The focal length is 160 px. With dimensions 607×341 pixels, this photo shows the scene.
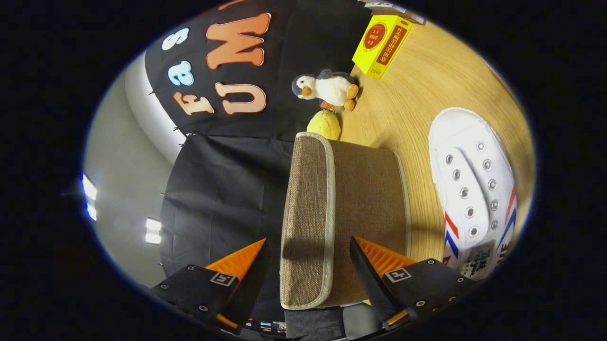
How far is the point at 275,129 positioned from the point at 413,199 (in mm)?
1063

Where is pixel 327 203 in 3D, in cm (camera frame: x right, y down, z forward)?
(2.1, 3.4, 16.5)

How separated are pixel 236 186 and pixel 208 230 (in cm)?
42.6

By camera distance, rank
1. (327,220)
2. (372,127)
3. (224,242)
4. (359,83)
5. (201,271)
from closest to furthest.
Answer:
(201,271), (327,220), (372,127), (359,83), (224,242)

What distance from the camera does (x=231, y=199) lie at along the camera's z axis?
0.98 m

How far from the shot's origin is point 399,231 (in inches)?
7.16

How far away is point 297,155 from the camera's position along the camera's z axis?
0.625 ft

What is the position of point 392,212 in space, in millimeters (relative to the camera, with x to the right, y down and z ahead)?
(118, 57, 192)

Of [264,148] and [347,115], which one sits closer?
[347,115]

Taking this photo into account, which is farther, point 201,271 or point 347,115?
point 347,115

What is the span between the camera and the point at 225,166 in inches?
42.97

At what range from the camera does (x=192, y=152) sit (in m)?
1.10

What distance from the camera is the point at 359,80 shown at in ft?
1.30

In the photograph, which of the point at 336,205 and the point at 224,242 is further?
the point at 224,242

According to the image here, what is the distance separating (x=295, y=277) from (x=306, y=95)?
1.712ft

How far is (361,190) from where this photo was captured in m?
0.20

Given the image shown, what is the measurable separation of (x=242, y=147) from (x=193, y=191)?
571 mm

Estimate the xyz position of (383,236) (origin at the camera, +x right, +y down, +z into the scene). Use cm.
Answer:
(9.9, 9.0, 17.5)

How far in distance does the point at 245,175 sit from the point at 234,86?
2.322 ft

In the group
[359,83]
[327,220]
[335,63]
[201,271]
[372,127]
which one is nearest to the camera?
[201,271]

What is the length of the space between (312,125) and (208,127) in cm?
107.0

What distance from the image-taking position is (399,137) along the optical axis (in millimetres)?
242

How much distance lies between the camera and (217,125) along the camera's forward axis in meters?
1.06
